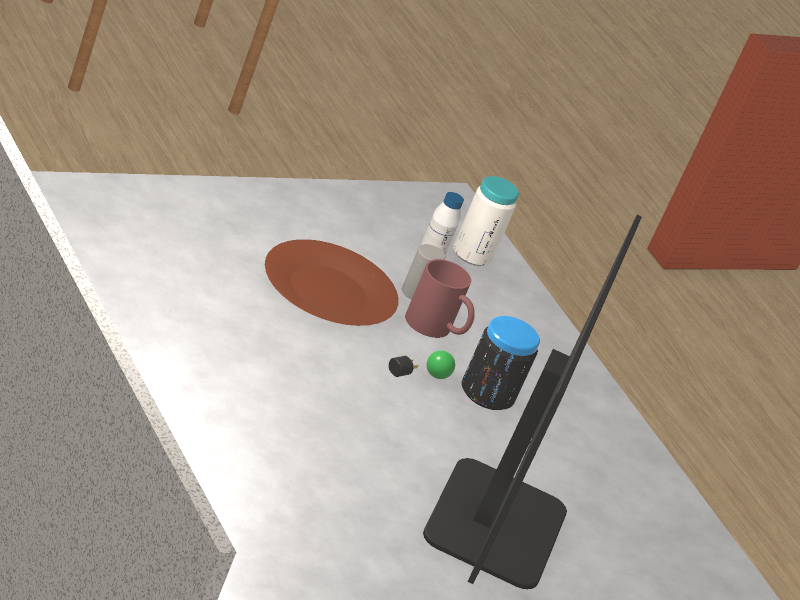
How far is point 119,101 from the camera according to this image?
5.16m

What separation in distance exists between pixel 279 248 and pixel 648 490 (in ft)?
2.21

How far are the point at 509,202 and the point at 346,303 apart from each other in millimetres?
340

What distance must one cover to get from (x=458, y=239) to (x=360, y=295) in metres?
0.26

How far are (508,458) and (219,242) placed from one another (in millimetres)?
672

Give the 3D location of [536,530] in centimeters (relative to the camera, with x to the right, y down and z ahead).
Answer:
(18.8, 31.8, 319.6)

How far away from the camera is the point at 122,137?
5.04 metres

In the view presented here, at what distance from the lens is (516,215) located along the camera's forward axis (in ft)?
17.54

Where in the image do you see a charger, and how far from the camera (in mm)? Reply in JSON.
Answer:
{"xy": [401, 366], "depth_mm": 3386}

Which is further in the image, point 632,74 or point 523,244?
point 632,74

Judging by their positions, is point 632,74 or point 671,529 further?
point 632,74

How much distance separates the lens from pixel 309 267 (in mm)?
3553

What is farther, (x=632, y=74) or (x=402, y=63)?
(x=632, y=74)

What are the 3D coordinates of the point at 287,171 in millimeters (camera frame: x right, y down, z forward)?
(-251, -286, 5159)

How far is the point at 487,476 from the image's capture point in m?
3.26

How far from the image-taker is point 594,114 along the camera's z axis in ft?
19.36

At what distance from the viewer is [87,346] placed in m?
2.77

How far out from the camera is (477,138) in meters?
5.58
